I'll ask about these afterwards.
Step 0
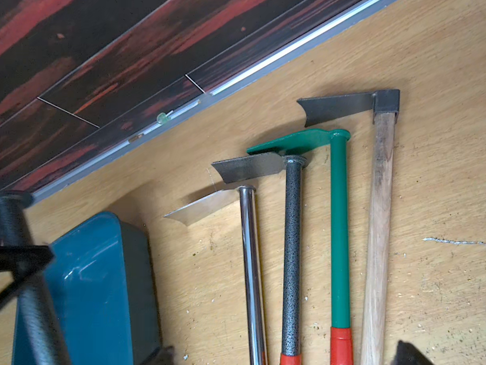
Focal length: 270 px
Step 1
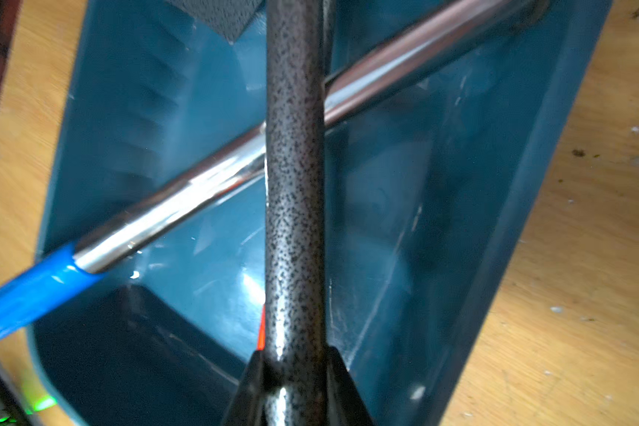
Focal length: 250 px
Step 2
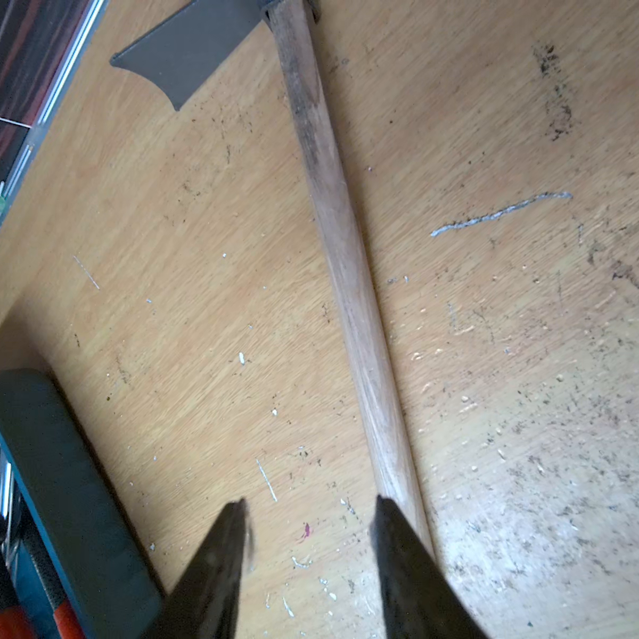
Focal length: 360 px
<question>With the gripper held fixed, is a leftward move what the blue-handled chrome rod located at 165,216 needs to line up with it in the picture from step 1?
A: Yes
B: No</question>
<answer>B</answer>
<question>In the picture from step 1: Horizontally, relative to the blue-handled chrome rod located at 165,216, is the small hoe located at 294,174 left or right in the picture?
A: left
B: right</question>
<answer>B</answer>
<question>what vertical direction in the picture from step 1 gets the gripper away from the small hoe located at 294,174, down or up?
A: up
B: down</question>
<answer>B</answer>
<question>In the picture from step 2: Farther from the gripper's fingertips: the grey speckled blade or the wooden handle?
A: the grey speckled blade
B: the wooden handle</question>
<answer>A</answer>
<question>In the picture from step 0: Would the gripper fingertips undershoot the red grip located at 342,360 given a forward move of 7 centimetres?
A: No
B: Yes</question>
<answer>B</answer>
